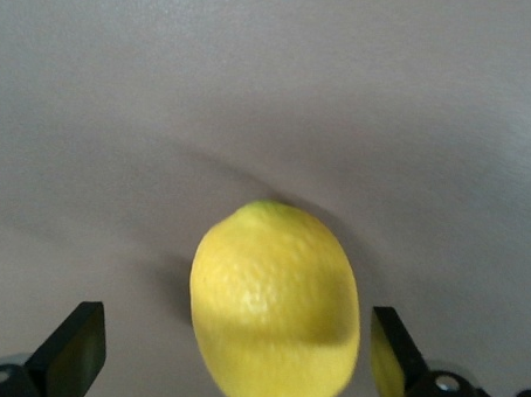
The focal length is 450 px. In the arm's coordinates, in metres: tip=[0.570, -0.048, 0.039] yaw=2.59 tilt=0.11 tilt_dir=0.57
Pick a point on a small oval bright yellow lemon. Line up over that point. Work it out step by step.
Small oval bright yellow lemon: at (275, 305)
Spot straight below the gripper: (238, 327)
Offset right in the picture ≈ 0.014 m
Offset up in the picture ≈ 0.019 m
Picture right, in the arm's axes = (cos(yaw), sin(yaw)) = (cos(2.59), sin(2.59)) = (-0.852, 0.524)
Picture up, in the arm's axes = (-sin(yaw), cos(yaw)) = (-0.524, -0.852)
Move = offset right × picture right + offset up × picture up = 0.014 × (-0.852, 0.524) + 0.019 × (-0.524, -0.852) = (-0.022, -0.009) m
New position = tip + move = (0.570, -0.048) + (-0.022, -0.009) = (0.548, -0.057) m
Distance to move = √((-0.022)² + (-0.009)²) = 0.024 m
Already lined up (within 0.02 m)? 0.024 ≥ 0.02, so no
